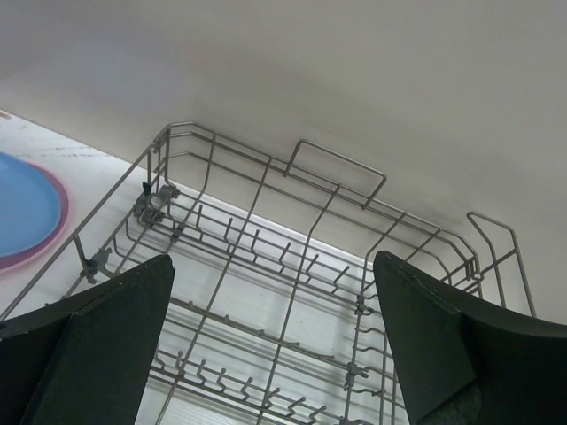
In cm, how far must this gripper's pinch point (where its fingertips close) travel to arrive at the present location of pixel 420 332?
6.8

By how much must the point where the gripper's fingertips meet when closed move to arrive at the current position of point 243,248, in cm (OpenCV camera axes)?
(-6.2, 3.4, 41.3)

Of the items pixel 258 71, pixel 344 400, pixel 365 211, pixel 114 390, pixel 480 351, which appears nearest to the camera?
pixel 480 351

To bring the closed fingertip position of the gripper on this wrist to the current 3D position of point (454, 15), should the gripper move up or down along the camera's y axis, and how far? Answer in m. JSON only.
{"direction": "up", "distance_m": 0.215}

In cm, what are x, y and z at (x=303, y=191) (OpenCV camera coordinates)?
(2.8, -3.7, 54.8)

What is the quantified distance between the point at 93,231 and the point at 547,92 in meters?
0.604

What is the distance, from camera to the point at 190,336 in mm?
474

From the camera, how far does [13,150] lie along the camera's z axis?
0.560 meters

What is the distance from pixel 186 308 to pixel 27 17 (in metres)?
0.443

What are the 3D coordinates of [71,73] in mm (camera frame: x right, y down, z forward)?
(-313, -207, 507)

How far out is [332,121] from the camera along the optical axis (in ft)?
1.484

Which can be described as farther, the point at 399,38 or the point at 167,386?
the point at 167,386

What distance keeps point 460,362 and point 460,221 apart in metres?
0.497

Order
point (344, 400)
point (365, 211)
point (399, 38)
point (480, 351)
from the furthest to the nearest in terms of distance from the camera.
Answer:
point (365, 211) → point (344, 400) → point (399, 38) → point (480, 351)

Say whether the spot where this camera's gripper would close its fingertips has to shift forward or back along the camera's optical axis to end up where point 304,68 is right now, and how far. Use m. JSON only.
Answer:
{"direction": "forward", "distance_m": 0.264}

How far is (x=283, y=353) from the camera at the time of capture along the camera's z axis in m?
0.494

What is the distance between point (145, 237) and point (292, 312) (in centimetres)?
25.5

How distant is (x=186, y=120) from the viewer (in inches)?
20.20

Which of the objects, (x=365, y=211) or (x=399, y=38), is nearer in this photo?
(x=399, y=38)

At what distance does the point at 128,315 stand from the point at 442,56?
1.280ft

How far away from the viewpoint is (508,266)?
56.2 centimetres

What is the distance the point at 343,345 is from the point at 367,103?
0.353m

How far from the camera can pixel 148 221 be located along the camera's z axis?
0.535 m

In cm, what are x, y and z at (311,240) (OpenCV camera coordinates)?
(4.6, 4.5, 62.3)

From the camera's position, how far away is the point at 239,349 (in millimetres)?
478

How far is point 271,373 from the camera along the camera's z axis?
0.474 meters

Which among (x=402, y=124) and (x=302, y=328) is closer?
(x=402, y=124)
